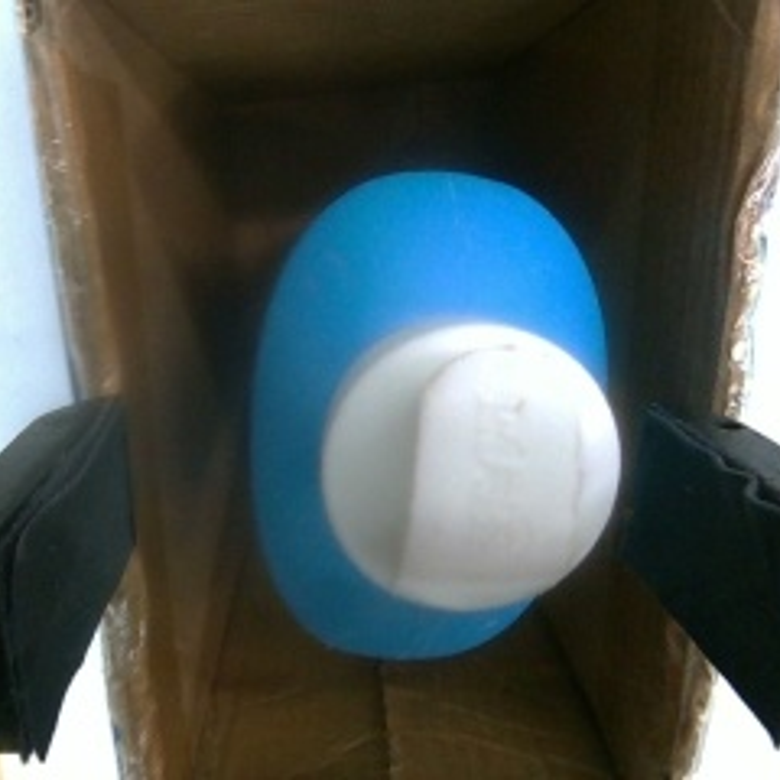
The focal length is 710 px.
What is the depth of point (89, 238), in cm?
10.3
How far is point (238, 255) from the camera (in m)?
0.255
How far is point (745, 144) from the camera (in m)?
0.096
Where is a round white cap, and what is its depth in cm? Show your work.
Pixel: (469, 469)
Opposite edges: (323, 468), (619, 468)
Size in the image = 619 - 323 = 296 px
Real size: about 3.0 cm
Distance from the camera = focal length * real size / size in the image = 710 * 3.0 / 296 = 7.2 cm
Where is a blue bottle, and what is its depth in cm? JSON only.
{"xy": [427, 404], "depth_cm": 6.7}
